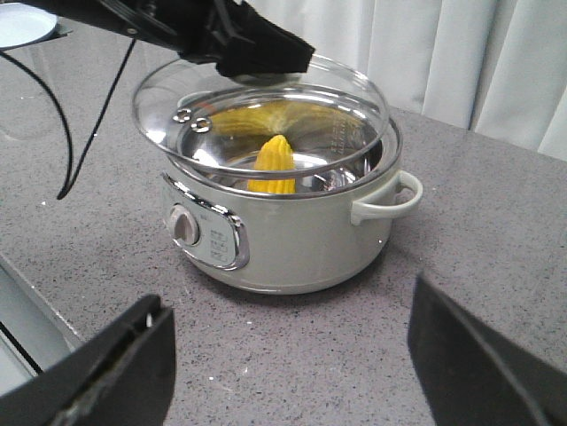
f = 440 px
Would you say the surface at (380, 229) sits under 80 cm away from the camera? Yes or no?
Yes.
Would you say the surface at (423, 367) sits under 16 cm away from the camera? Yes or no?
Yes.
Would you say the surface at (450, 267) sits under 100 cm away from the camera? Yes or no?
Yes.
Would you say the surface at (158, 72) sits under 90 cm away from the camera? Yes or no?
Yes.
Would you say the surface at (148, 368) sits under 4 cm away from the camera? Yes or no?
No.
